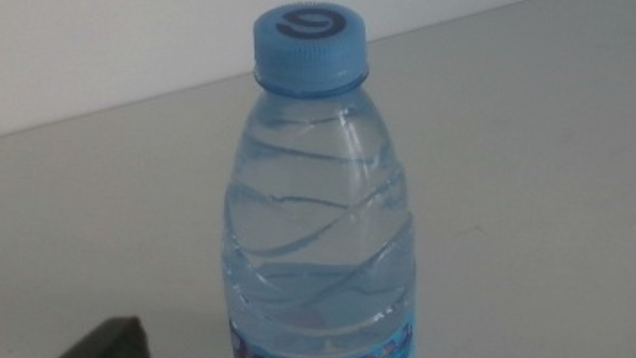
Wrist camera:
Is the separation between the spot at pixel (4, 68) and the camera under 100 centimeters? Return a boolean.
True
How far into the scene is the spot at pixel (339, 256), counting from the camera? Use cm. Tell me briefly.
About 24.9 centimeters.
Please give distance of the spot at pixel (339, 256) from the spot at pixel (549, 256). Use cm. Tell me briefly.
My estimate is 16.5 centimeters.
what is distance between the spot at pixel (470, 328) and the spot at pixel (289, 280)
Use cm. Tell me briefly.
Just about 12.0 centimeters.
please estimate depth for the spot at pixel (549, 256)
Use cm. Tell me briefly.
Around 37.9 centimeters.
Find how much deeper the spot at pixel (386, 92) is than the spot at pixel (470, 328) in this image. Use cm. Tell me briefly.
Just about 17.1 centimeters.
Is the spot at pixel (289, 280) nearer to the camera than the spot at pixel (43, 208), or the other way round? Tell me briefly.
The spot at pixel (289, 280), it seems.
